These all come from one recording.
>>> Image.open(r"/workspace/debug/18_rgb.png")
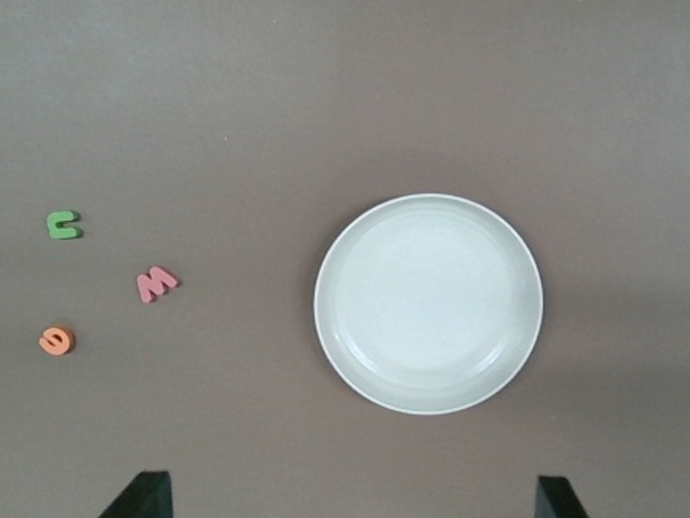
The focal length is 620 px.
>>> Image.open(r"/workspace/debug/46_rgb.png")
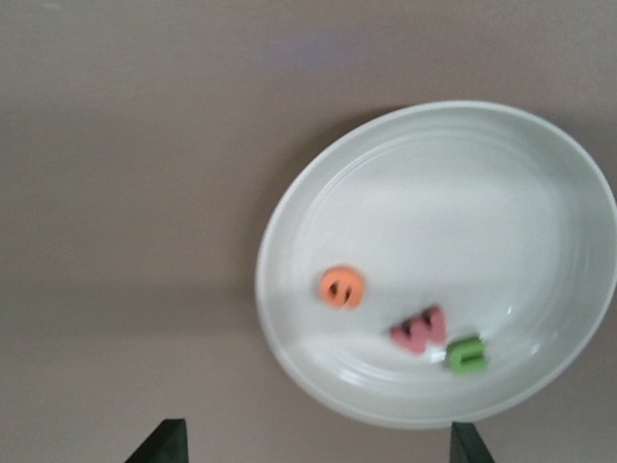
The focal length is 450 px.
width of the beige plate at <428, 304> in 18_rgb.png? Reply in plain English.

The beige plate at <428, 304> in 18_rgb.png is approximately 200 millimetres in width.

